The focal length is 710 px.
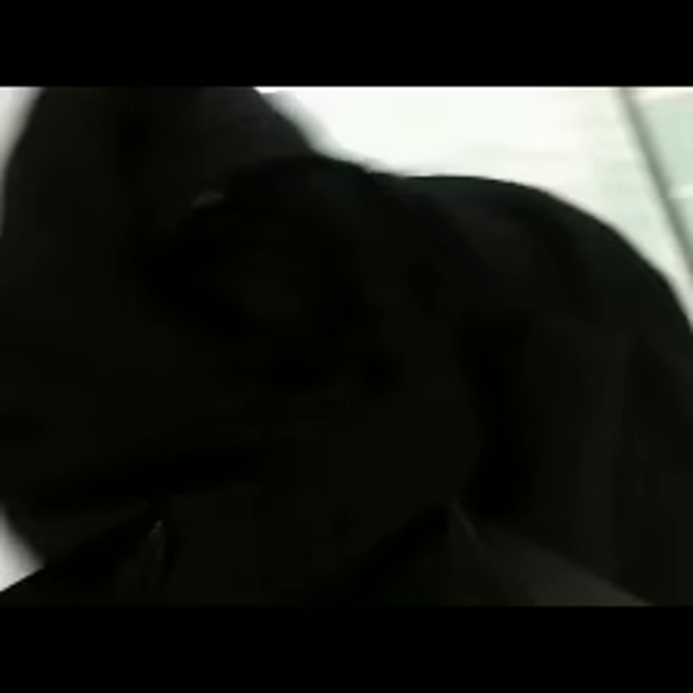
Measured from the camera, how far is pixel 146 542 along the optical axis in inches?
6.83

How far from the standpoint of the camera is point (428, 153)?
1.072 ft

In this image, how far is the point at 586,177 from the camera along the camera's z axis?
32.8 cm

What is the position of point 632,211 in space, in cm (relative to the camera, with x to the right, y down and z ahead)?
(15.2, -7.9, 32.6)

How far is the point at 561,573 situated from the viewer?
0.479 feet

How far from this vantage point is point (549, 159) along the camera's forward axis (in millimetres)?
330

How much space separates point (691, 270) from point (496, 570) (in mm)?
230

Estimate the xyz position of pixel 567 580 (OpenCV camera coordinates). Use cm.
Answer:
(5.3, 3.9, 14.2)

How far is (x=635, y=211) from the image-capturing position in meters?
0.33

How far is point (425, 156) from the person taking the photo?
326mm

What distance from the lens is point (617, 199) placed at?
1.073 feet

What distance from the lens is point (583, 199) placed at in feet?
1.07

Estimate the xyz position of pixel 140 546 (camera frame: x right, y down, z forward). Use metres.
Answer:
(-0.038, 0.038, 0.169)
